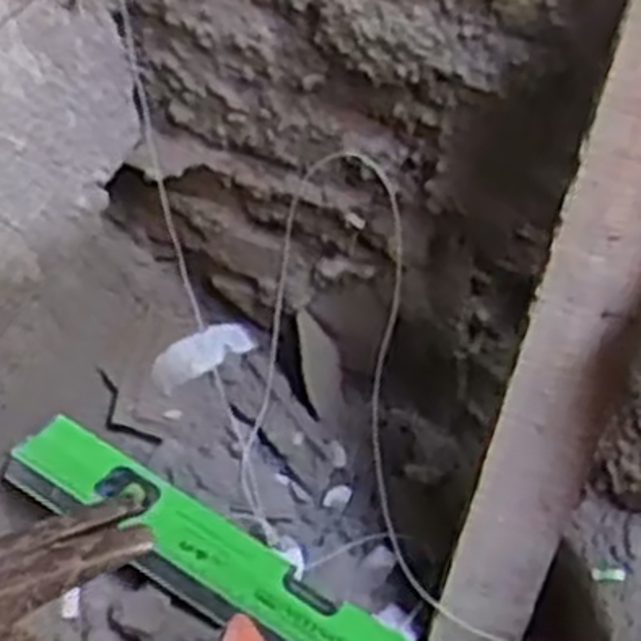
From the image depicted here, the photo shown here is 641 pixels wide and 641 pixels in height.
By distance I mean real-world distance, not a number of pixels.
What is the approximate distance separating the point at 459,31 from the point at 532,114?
66 millimetres

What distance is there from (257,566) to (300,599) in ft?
0.12

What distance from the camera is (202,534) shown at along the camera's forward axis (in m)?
0.77

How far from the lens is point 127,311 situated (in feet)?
2.92

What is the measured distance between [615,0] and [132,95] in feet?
1.16

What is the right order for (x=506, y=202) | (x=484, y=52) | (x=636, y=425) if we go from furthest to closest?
1. (x=636, y=425)
2. (x=506, y=202)
3. (x=484, y=52)

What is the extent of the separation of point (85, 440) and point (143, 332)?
13.7cm

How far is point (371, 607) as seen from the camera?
816mm

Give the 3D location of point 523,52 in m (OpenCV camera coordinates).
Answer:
(0.112, -0.148, 0.620)

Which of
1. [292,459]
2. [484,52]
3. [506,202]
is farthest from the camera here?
[292,459]

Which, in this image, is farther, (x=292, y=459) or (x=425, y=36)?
(x=292, y=459)

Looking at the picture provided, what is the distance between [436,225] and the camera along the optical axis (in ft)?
2.44

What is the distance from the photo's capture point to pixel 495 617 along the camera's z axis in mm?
734

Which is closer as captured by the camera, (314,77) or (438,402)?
(314,77)

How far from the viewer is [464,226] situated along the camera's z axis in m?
0.73

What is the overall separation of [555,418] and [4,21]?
39.4cm

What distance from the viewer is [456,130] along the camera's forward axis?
0.68 m

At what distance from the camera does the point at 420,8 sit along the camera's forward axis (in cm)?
63.1

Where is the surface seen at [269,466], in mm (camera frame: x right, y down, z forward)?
(-39, 111, 865)

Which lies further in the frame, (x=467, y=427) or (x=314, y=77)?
(x=467, y=427)

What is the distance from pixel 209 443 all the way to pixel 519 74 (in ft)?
1.32

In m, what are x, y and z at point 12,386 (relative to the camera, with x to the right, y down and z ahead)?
(-0.216, 0.046, 0.789)

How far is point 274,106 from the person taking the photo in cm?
75.0
